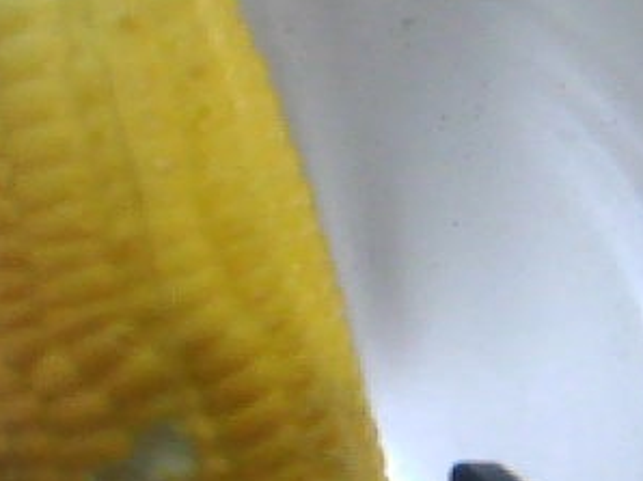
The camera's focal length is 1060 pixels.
Q1. What depth does the camera see pixel column 395, row 55 at?
A. 8.2 cm
B. 14.6 cm
A1. B

Q2. How far into the scene is pixel column 48, row 352, counting from the camera?
A. 21.5 cm
B. 9.9 cm
A2. B

Q3. How far are pixel column 557, row 320 and pixel column 395, row 55 from each other?
A. 2.5 cm
B. 4.4 cm
A3. B

Q4. What's the range from the camera to pixel column 180, row 242?
A. 6.4 cm
B. 9.9 cm
A4. B

Q5. Please give distance of pixel column 413, row 182 from pixel column 93, row 402.
A. 11.0 cm
B. 6.7 cm
A5. B

